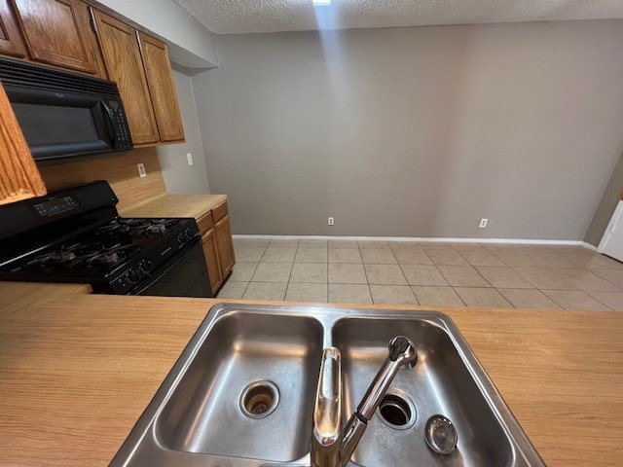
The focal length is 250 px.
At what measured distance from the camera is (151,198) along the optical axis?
2328 millimetres

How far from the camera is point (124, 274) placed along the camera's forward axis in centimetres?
115

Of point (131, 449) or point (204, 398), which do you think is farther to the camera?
point (204, 398)

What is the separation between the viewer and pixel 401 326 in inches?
31.1

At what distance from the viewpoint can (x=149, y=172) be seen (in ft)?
7.55

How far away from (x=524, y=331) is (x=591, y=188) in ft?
11.7

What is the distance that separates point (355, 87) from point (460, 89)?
112cm

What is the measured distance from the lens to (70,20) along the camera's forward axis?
4.13 feet

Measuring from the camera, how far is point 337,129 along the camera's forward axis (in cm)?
297

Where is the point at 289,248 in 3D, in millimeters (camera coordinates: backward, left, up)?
(-3271, 287, -197)

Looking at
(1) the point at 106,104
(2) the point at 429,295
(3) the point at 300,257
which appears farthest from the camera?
(3) the point at 300,257

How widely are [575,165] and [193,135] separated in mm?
4449

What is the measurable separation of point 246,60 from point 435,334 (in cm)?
320

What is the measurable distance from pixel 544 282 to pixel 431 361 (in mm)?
2611

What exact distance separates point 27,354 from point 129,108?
1600mm

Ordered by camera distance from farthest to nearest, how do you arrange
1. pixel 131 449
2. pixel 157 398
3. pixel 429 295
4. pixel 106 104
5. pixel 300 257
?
pixel 300 257 > pixel 429 295 > pixel 106 104 > pixel 157 398 > pixel 131 449

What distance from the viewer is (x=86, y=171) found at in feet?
5.63

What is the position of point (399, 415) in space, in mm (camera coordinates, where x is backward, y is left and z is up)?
(-684, -241, -499)

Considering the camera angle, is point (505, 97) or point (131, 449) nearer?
point (131, 449)

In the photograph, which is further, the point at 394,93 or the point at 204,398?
the point at 394,93

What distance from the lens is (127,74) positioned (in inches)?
64.1

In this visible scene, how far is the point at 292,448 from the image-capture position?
0.61m

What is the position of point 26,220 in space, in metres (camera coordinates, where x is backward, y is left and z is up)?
(-1.31, 1.49, 0.07)
